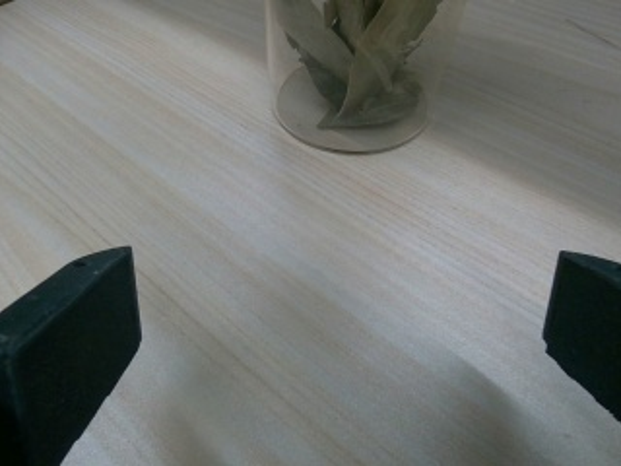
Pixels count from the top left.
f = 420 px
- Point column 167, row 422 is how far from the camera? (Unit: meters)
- 0.103 m
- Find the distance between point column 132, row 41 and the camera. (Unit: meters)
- 0.200 m
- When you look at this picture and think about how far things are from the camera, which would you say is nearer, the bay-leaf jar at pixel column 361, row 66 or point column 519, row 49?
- the bay-leaf jar at pixel column 361, row 66
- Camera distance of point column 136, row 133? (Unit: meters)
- 0.163 m
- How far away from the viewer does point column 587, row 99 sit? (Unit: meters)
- 0.175 m
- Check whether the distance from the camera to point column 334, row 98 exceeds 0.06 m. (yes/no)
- yes
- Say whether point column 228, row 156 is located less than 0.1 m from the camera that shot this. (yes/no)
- no
